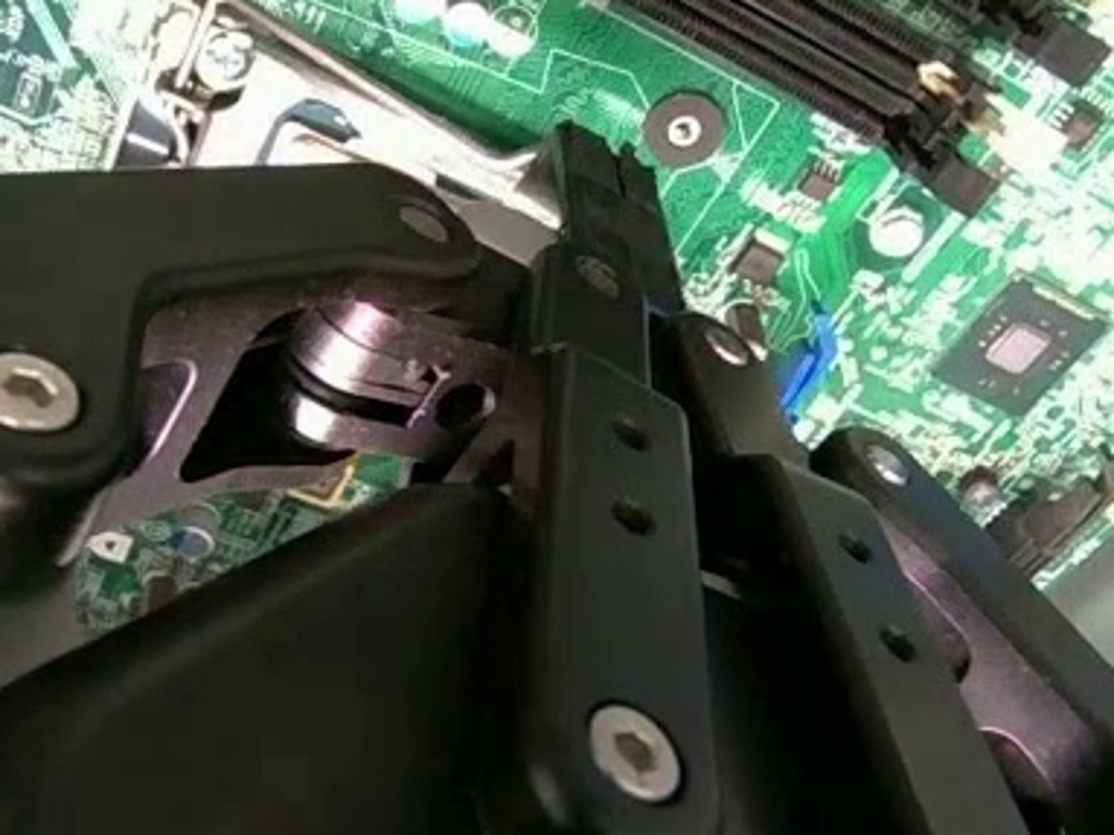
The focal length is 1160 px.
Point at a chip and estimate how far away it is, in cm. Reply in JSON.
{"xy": [1028, 341], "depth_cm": 19.4}
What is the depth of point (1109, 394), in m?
0.202
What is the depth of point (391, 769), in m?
0.069
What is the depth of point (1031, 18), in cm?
14.7
